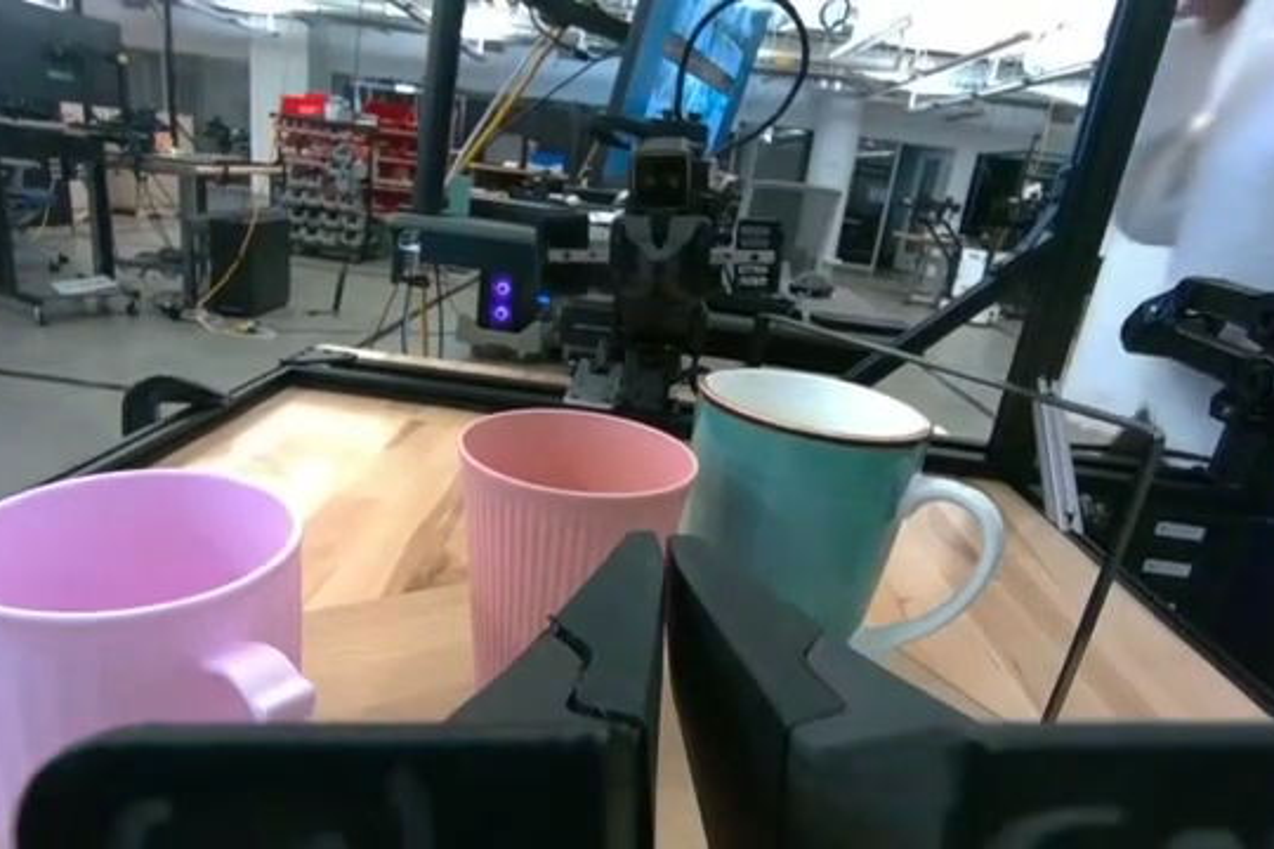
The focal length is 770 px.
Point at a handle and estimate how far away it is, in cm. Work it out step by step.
Position in the image: (253, 668)
Endpoints: (245, 701), (287, 660)
Apparent size = √((287 − 245)² + (701 − 660)²) = 59 px
True size ≈ 1.4 cm
Depth = focal length × true size / apparent size = 770 × 1.4 / 59 = 18.3 cm
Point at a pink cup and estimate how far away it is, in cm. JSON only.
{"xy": [119, 578], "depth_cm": 25.1}
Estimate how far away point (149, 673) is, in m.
0.186
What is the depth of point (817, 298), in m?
1.292
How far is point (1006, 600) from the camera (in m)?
0.520
